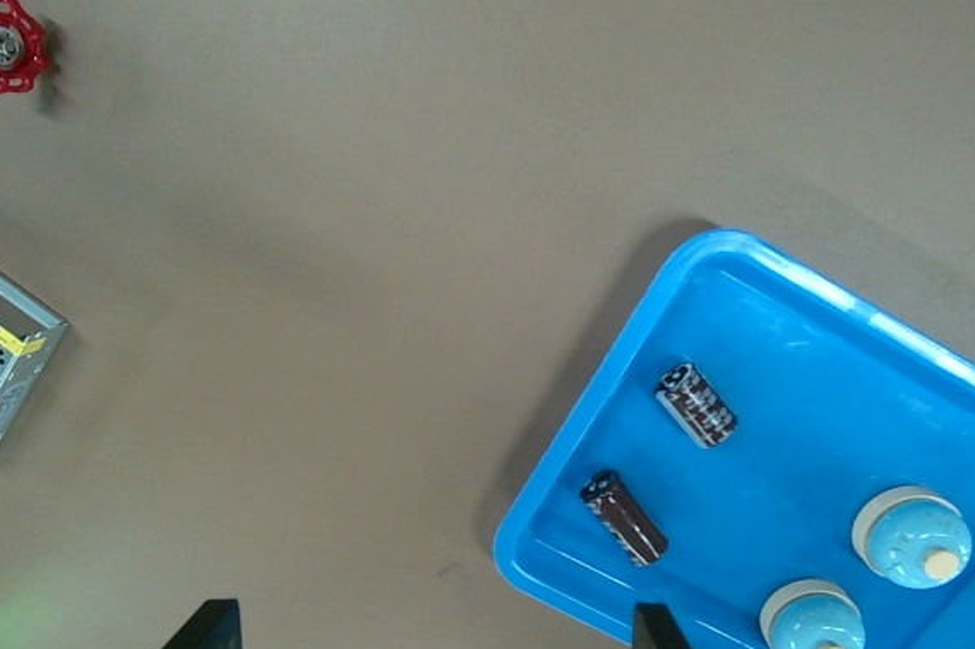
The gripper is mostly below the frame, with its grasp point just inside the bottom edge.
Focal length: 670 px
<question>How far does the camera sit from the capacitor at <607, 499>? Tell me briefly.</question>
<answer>Its depth is about 41.7 centimeters.</answer>
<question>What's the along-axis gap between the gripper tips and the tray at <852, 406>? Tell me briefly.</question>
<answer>Around 25.6 centimeters forward.</answer>
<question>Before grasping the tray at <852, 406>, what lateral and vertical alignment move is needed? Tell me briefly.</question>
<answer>Translate 24.6 centimeters to the right and 2.8 centimeters up.</answer>
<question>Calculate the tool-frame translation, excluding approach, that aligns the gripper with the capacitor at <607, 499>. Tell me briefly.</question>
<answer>It's 9.1 centimeters to the right and 3.0 centimeters down.</answer>
